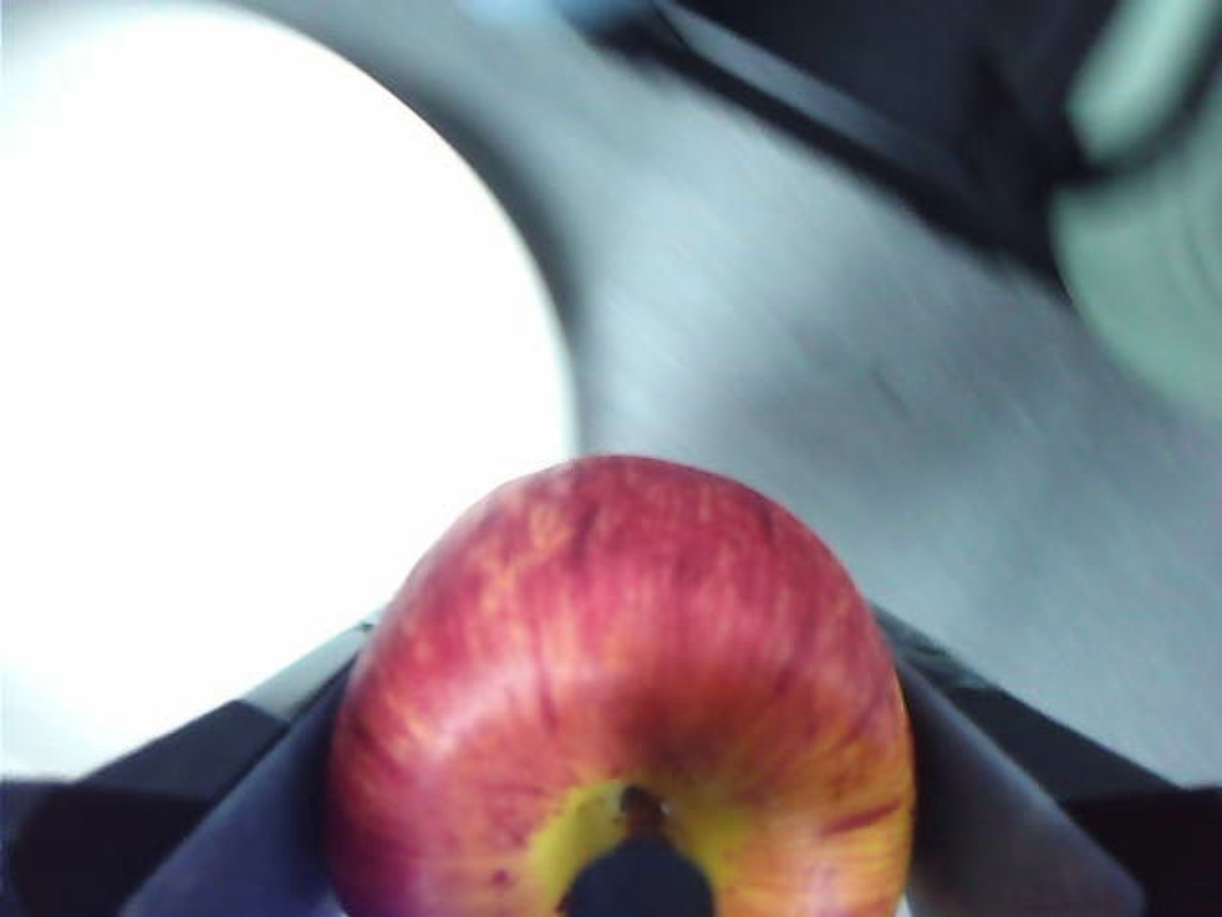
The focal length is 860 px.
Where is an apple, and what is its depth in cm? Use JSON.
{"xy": [625, 631], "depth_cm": 8.2}
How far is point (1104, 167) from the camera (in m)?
0.22
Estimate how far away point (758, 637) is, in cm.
8.3
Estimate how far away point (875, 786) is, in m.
0.09
